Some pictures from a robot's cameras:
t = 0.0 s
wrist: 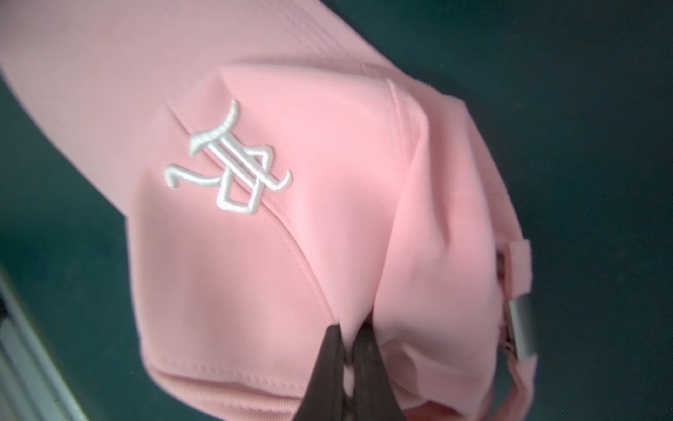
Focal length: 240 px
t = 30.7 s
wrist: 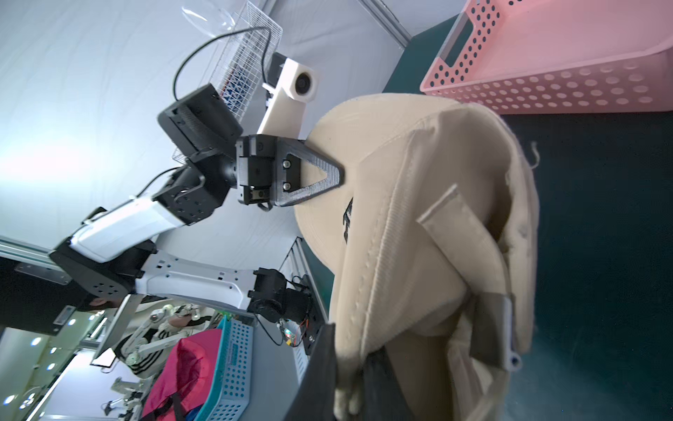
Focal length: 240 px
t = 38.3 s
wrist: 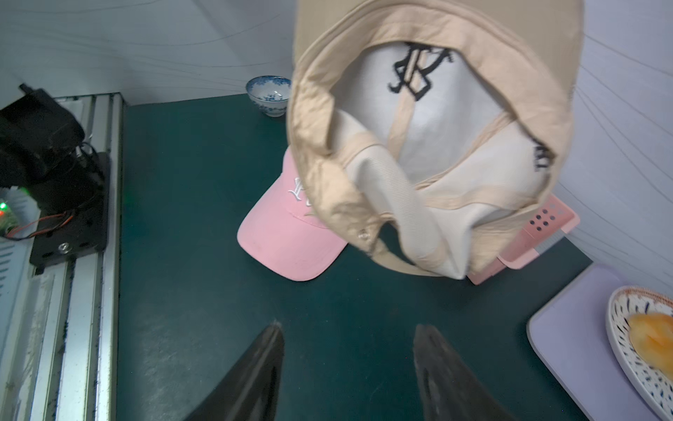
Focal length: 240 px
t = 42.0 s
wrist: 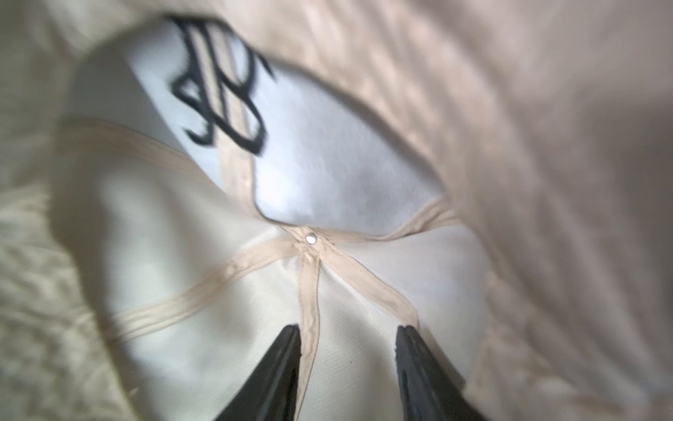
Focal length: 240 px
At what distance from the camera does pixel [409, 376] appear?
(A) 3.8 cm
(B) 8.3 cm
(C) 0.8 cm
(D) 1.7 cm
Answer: B
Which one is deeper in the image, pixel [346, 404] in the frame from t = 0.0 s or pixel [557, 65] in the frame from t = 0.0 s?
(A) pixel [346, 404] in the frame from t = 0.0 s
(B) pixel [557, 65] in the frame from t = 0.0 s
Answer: B
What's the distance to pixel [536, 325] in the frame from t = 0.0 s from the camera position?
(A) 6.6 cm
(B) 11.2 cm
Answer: B
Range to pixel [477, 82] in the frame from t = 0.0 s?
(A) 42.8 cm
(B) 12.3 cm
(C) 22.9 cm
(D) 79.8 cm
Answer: B
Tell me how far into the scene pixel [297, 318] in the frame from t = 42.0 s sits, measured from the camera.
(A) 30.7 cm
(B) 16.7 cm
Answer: B
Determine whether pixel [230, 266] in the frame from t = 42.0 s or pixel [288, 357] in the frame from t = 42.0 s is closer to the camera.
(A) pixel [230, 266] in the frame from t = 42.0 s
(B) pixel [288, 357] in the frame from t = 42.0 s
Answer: B
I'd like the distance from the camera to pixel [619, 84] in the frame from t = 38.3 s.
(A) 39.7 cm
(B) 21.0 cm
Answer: A
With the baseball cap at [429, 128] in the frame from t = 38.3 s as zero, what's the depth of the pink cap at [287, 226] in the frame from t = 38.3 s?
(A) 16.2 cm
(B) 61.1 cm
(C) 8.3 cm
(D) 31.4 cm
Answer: A
